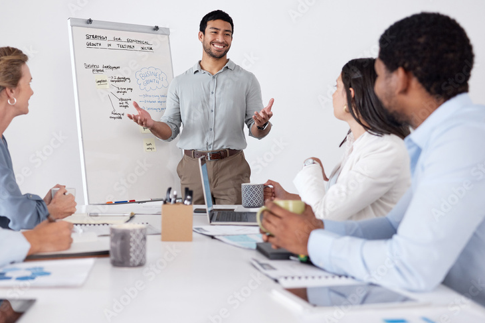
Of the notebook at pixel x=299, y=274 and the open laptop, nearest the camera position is the notebook.
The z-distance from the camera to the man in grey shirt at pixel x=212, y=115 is 3.02 m.
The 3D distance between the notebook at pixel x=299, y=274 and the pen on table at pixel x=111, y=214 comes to 0.92 m.
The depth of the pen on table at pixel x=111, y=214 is 2.03 m.
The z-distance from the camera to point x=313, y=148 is 3.62 m.
